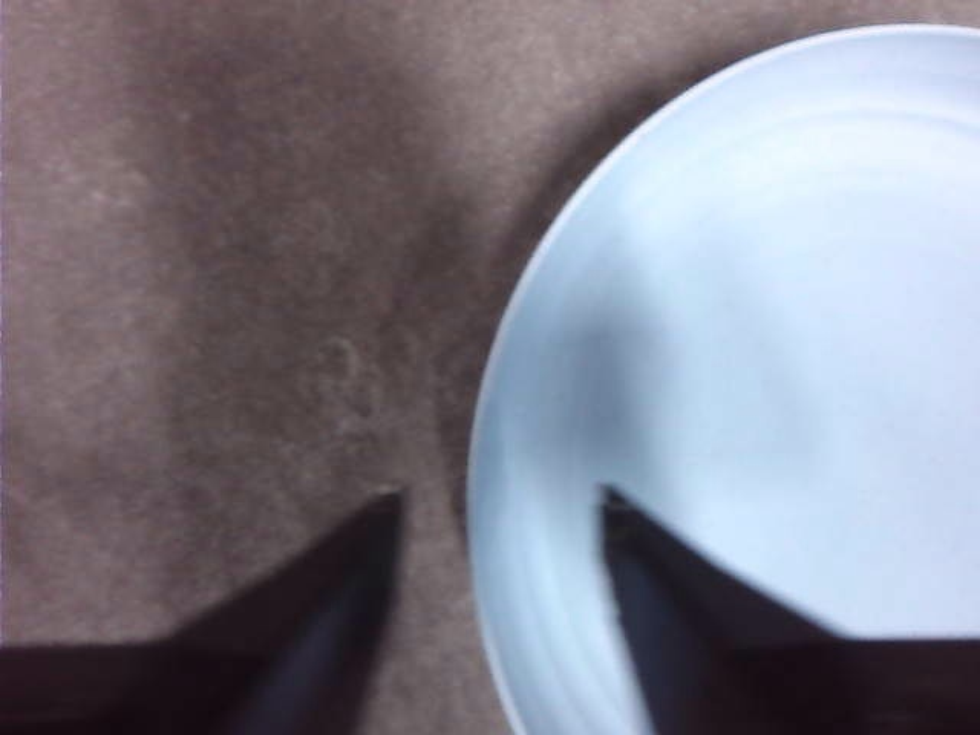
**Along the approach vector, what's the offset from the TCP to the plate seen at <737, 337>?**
~0.04 metres.

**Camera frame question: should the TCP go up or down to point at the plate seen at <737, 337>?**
Up.

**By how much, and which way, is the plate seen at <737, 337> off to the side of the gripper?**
Right by 0.06 metres.

